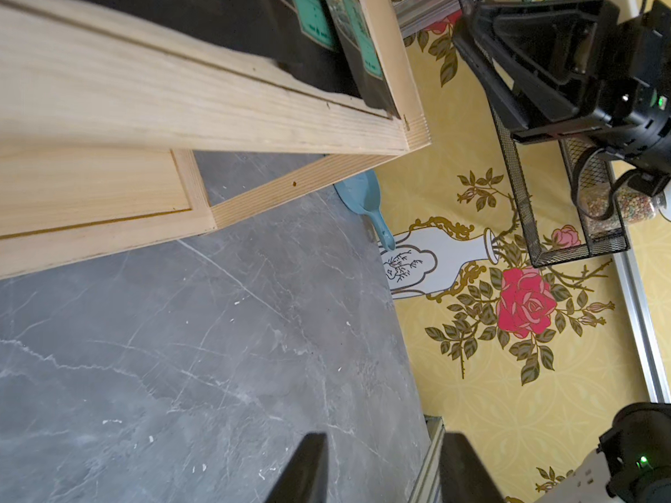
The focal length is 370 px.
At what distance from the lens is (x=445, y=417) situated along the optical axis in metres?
0.774

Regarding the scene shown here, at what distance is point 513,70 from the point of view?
21.9 centimetres

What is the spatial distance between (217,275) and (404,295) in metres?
0.485

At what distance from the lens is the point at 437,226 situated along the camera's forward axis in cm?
72.6

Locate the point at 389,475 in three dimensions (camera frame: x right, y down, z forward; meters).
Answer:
(0.084, 0.311, 0.553)

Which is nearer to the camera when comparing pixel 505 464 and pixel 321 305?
pixel 321 305

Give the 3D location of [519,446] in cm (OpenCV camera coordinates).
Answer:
(37.0, 36.4, 71.1)

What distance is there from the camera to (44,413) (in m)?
0.242

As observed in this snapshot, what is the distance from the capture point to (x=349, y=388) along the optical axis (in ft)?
1.688

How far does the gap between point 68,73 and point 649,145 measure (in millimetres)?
308

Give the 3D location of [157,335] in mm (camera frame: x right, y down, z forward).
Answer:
(-136, 61, 310)

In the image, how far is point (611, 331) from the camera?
608mm

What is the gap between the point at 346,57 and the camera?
0.607ft

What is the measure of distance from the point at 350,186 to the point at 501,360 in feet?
1.424

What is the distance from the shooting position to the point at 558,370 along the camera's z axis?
2.162 ft

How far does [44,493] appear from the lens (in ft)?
0.766

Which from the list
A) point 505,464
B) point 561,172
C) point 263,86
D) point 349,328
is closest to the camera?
point 263,86

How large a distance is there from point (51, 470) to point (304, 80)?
25.3 centimetres

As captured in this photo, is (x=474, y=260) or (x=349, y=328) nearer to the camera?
(x=349, y=328)

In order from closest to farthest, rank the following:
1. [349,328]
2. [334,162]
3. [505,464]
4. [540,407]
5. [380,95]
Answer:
[380,95] < [334,162] < [349,328] < [540,407] < [505,464]

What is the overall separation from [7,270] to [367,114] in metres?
0.210

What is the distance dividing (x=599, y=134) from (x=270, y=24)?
220 mm

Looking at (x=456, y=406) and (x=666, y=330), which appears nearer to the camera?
(x=666, y=330)
